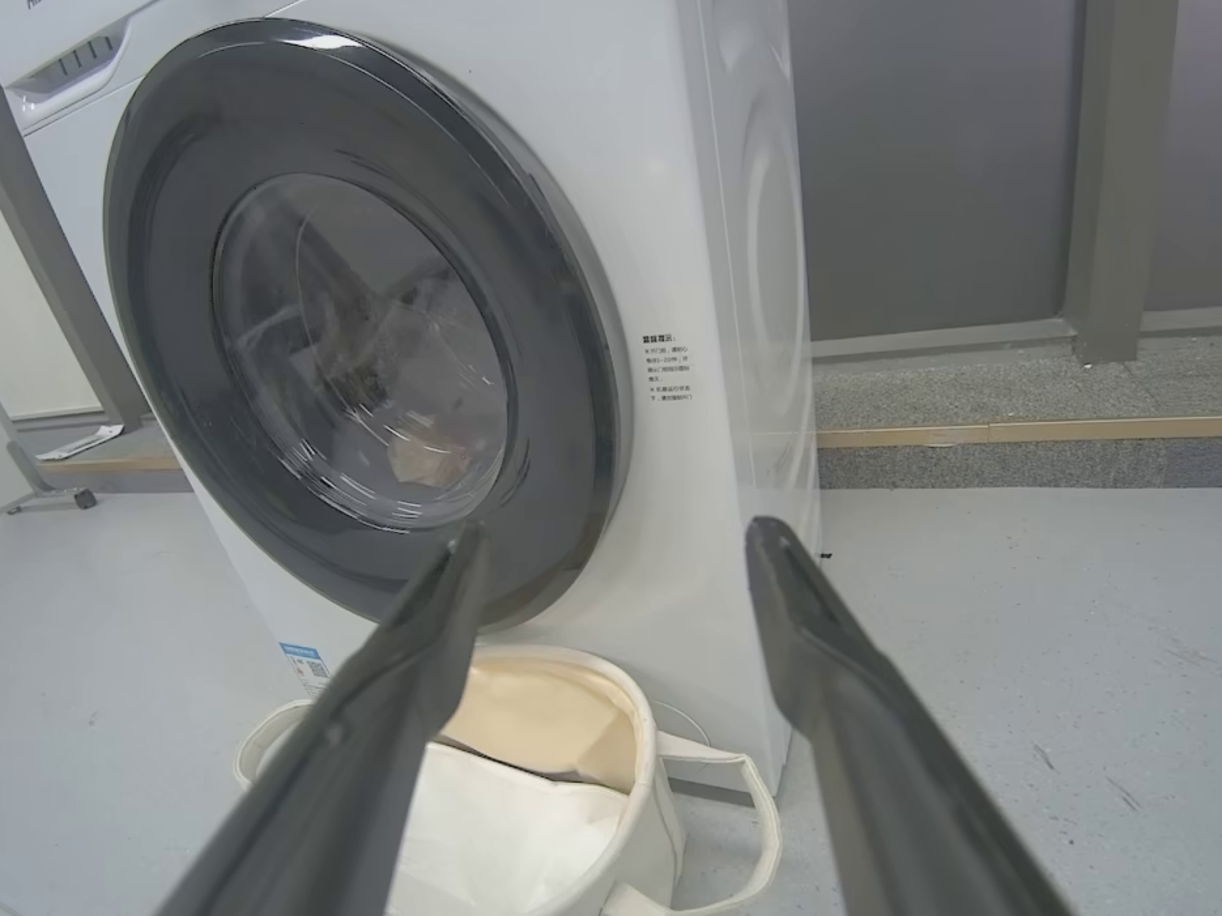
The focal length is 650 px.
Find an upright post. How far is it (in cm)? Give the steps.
Location: (1116, 173)
Edge pixels: (1073, 167), (1159, 173)
Apparent span = sqrt((1159 - 1073)**2 + (173 - 167)**2) = 86 px
Physical span ~ 13.8 cm
Depth = focal length * physical span / apparent span = 650 * 13.8 / 86 = 104.3 cm
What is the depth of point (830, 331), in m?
1.289
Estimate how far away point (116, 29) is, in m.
0.495
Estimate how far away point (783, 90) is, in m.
0.612
